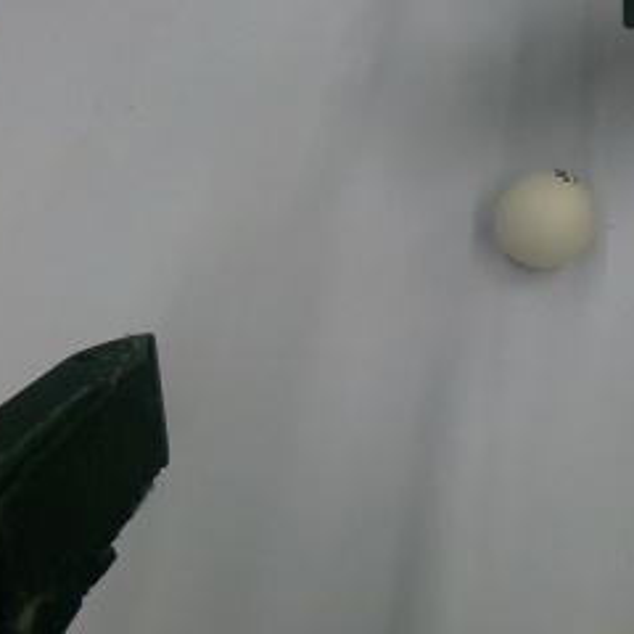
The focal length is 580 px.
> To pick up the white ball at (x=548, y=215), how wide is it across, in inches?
About 1.4 inches, judging by the image.
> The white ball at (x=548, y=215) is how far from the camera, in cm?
That's 22.1 centimeters.
